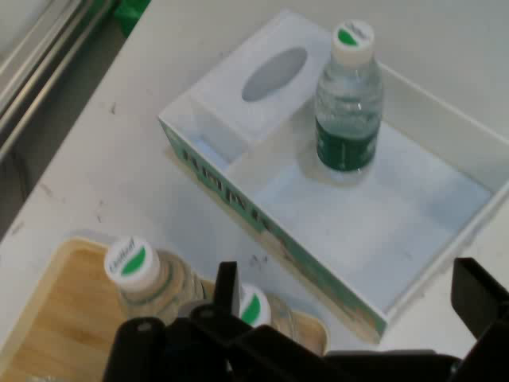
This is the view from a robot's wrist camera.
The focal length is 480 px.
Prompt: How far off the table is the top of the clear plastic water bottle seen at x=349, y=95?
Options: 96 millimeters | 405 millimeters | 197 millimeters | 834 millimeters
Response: 197 millimeters

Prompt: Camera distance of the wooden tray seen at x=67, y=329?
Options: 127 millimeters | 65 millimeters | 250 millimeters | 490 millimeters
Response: 490 millimeters

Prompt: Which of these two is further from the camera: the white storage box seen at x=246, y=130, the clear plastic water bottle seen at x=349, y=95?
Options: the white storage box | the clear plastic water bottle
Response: the white storage box

